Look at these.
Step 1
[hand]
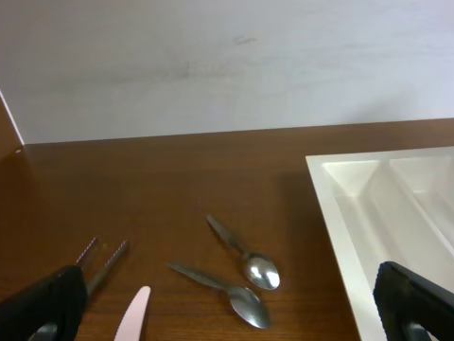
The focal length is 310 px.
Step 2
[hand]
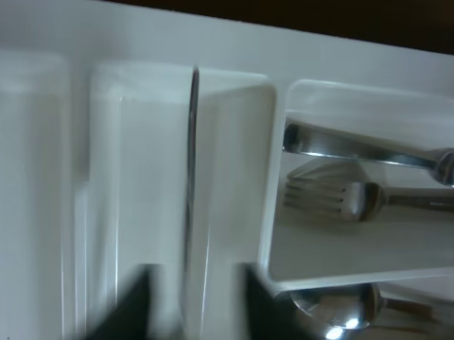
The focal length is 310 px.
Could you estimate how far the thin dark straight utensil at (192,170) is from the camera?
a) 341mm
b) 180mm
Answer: b) 180mm
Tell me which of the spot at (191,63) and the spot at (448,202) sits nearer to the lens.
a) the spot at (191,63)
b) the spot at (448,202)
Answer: a) the spot at (191,63)
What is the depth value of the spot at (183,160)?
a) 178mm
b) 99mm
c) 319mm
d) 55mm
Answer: a) 178mm
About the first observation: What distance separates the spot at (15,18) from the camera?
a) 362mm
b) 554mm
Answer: b) 554mm
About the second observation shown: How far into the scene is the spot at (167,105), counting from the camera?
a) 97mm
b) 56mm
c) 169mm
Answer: c) 169mm
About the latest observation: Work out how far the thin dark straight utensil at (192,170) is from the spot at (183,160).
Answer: 8mm.
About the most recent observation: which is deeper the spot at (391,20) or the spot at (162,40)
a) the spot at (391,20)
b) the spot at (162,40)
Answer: a) the spot at (391,20)
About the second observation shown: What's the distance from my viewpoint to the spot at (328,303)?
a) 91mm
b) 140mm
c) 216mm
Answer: c) 216mm
